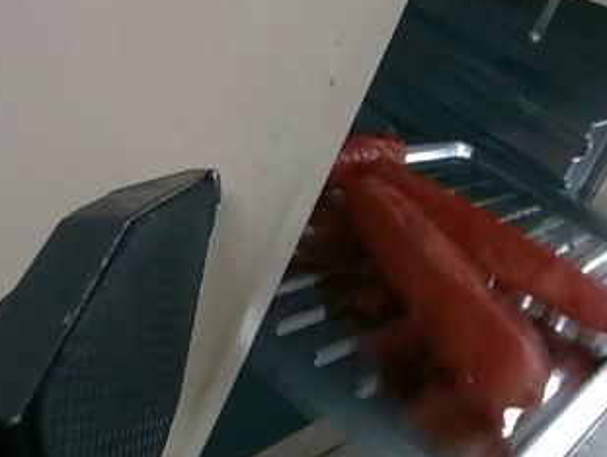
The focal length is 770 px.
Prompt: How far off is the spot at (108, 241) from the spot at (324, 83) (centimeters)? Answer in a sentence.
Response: The spot at (324, 83) and the spot at (108, 241) are 4.2 centimeters apart.

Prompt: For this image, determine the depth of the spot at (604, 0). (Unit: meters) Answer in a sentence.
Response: The depth of the spot at (604, 0) is 0.187 meters.

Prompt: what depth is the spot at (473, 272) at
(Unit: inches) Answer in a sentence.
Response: In this image, the depth of the spot at (473, 272) is roughly 8.3 inches.

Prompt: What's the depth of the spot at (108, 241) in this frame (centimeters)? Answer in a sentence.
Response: The spot at (108, 241) sits 7.7 centimeters from the camera.

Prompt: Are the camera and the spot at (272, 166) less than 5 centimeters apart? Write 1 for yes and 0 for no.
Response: 0

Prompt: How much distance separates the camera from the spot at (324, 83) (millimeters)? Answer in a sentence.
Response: From the viewpoint of this photo, the spot at (324, 83) is 106 millimeters away.

